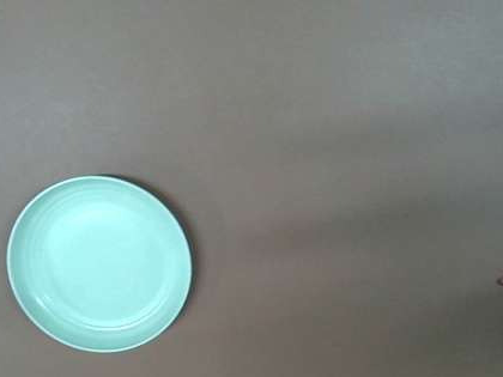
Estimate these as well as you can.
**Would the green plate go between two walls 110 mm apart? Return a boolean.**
False

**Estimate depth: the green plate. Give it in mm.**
Approximately 523 mm

